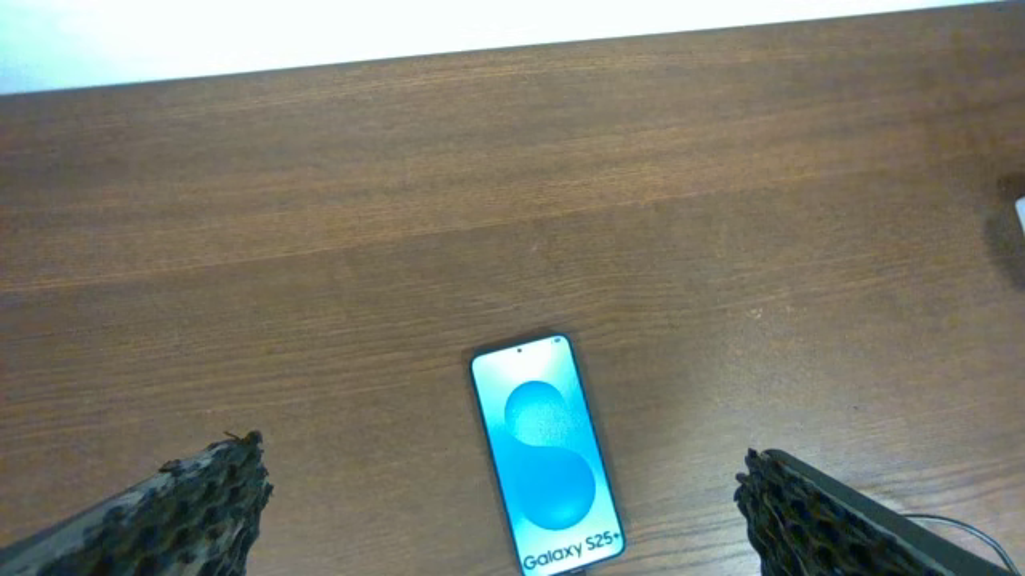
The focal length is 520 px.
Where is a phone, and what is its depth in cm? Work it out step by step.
Position in the image: (535, 415)
Opposite edges: (497, 470), (595, 442)
Size in pixels = √((595 - 497)² + (470 - 442)²) = 102 px
Real size ≈ 7.2 cm
Depth = focal length · real size / size in pixels = 520 · 7.2 / 102 = 36.7 cm
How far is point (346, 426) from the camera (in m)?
0.36
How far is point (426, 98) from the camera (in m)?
0.41
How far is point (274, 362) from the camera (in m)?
0.36
